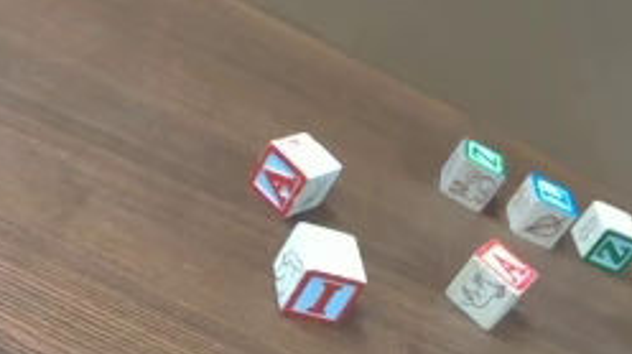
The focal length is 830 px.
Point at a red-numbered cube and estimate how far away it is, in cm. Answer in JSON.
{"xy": [296, 171], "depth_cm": 41.3}
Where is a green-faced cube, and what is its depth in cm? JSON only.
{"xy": [607, 238], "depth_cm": 52.5}
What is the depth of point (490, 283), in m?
0.417
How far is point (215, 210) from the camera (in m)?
0.401
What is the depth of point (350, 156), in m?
0.503
